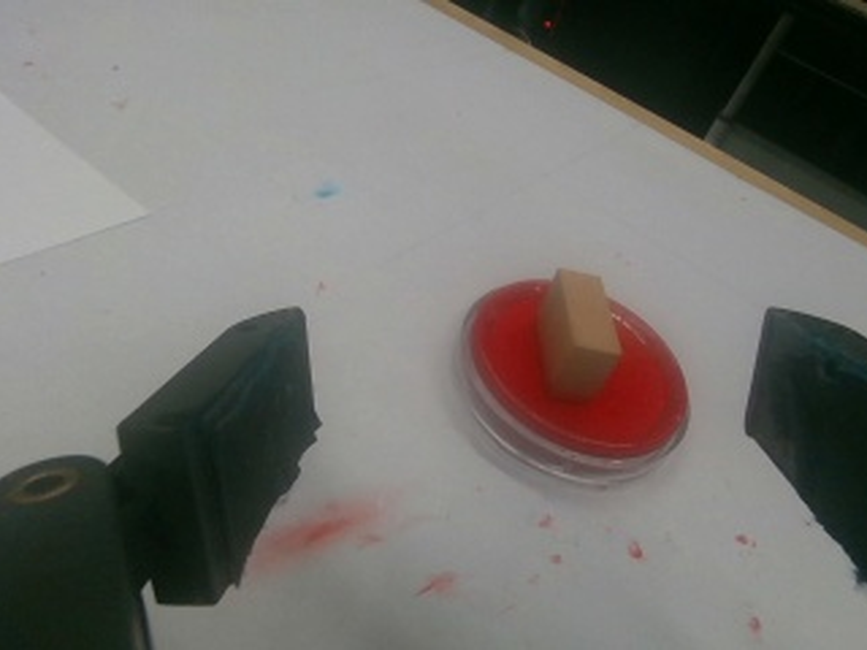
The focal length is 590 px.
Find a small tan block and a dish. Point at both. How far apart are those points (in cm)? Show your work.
Small tan block: pixel (578, 334), depth: about 16.6 cm
Dish: pixel (616, 423), depth: about 17.9 cm
Gap in the image plane: about 3.1 cm
Depth gap = 17.9 - 16.6 = 1.3 cm
Total distance = sqrt(gap in the image plane^2 + depth gap^2) = sqrt(3.1^2 + 1.3^2) = 3.4 cm
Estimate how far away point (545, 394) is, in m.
0.18
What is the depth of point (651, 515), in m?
0.18
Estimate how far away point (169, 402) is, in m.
0.07
